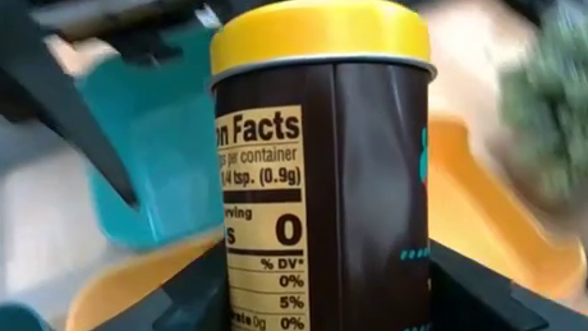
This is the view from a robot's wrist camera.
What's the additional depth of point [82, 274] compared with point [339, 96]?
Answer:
about 10.1 inches
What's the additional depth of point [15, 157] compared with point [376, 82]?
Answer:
about 12.6 inches
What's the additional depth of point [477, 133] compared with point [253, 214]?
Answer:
about 12.3 inches
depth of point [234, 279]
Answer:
about 3.1 inches
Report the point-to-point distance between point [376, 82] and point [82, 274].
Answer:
about 13.1 inches
